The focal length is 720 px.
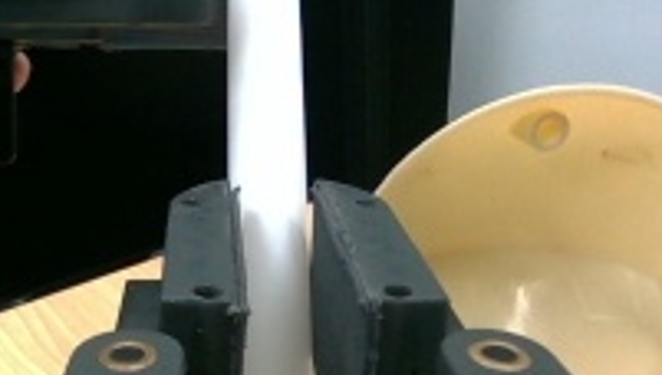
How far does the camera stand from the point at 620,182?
190 millimetres

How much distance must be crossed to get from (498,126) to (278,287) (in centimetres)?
9.5

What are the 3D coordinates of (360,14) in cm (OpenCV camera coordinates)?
(6.3, -41.0, 173.6)

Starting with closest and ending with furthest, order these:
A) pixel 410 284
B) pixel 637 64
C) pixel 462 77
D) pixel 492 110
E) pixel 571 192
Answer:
pixel 410 284 → pixel 492 110 → pixel 571 192 → pixel 637 64 → pixel 462 77

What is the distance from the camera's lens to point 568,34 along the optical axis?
1.720 m

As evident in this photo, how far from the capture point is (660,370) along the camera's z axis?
19.4 centimetres

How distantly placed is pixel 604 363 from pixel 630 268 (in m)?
0.027

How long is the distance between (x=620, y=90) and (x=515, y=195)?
3.5cm

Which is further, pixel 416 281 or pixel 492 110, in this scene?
pixel 492 110

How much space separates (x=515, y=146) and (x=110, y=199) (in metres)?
1.497

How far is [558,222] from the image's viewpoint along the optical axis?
0.647 feet

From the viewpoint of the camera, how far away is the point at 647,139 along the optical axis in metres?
0.180

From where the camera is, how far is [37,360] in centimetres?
48.1

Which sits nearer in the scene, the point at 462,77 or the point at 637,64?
the point at 637,64

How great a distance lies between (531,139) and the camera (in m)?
0.179

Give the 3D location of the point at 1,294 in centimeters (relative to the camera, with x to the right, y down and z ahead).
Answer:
(-71.0, 23.2, 144.9)

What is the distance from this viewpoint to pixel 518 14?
1795mm

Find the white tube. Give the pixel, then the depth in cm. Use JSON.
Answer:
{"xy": [265, 212], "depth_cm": 9.7}
